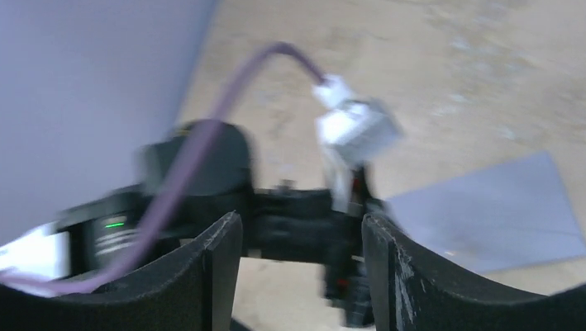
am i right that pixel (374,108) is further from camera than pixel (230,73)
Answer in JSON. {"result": false}
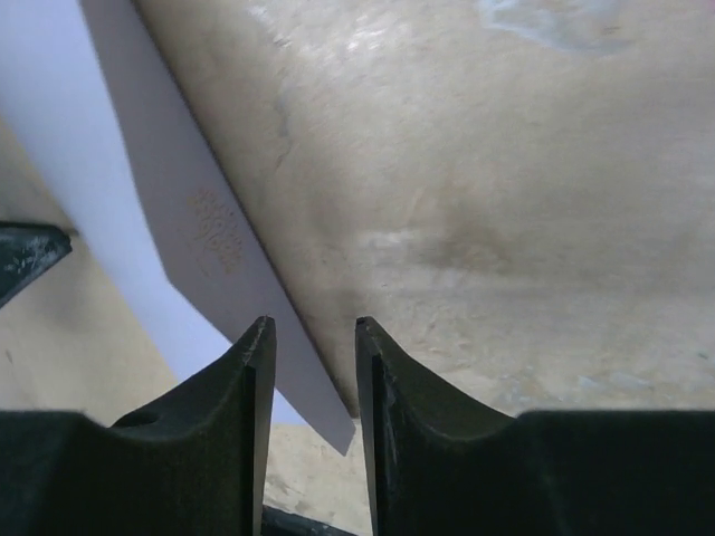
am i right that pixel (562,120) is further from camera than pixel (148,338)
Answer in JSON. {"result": false}
